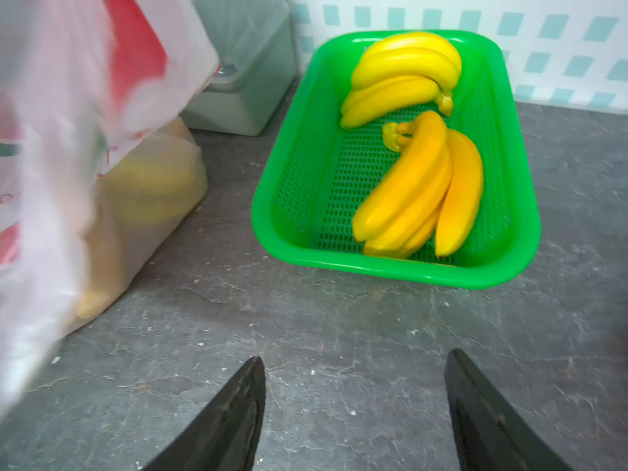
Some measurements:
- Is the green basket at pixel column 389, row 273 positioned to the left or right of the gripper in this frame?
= right
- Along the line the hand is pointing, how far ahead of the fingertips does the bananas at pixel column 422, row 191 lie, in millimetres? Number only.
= 202
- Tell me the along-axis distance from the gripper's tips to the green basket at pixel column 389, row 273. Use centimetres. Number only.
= 12.5
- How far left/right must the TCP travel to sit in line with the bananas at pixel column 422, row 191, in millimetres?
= 72 to the right
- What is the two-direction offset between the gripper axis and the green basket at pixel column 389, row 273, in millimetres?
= 31 to the right, then 46 down
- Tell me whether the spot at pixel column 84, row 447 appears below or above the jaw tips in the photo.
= below
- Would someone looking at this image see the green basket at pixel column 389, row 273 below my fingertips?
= no
